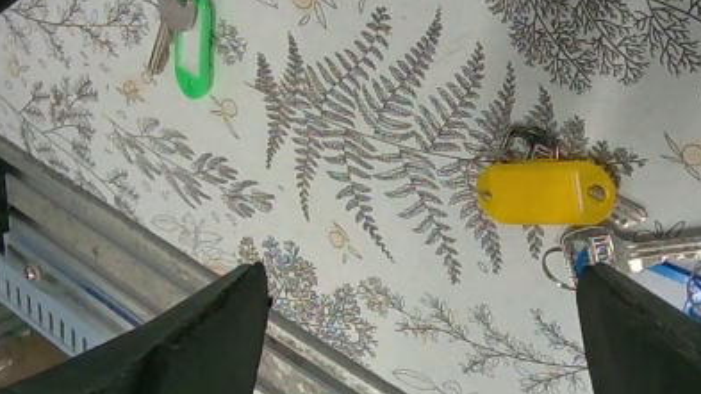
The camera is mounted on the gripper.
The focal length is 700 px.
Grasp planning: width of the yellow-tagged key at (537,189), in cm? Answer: 2.2
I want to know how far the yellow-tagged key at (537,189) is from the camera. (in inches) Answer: 9.1
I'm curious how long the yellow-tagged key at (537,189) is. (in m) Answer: 0.047
